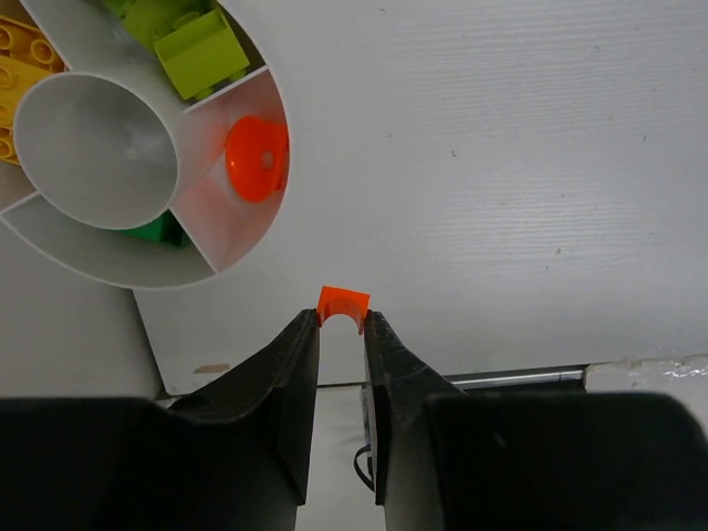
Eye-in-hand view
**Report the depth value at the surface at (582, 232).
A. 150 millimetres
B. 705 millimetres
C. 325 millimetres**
C

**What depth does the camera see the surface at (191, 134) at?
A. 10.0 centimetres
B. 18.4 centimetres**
B

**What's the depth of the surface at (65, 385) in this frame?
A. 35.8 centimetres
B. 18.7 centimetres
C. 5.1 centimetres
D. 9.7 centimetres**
A

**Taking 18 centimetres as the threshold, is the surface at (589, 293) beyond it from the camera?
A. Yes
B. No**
A

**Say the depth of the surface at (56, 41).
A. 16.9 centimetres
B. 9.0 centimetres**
A

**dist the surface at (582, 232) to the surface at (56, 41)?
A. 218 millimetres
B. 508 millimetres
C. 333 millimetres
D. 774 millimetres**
C

